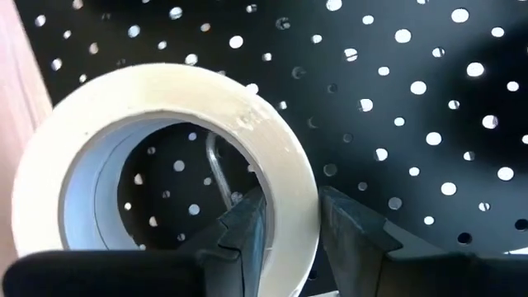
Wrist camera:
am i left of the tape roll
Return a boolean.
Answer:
false
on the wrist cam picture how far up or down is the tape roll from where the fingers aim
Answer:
up 3.9cm
